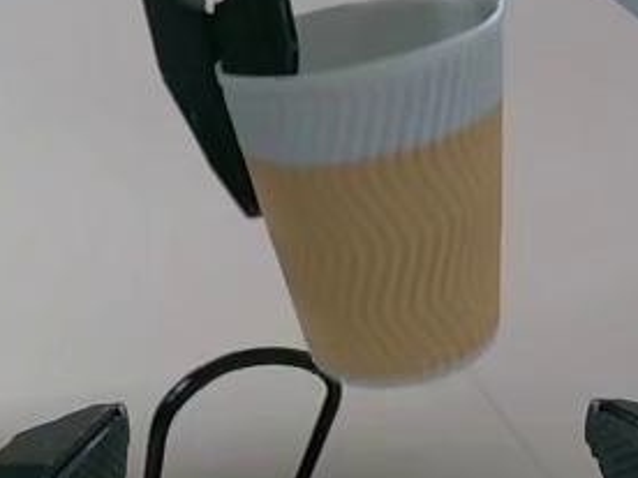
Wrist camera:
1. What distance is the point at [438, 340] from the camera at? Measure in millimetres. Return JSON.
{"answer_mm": 245}
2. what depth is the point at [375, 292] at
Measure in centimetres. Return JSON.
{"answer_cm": 23.4}
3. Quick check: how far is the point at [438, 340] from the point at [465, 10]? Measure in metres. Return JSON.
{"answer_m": 0.084}
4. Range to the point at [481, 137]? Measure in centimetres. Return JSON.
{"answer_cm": 22.4}
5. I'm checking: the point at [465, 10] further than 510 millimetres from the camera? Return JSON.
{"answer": false}
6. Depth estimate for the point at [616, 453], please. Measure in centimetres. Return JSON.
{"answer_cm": 9.9}
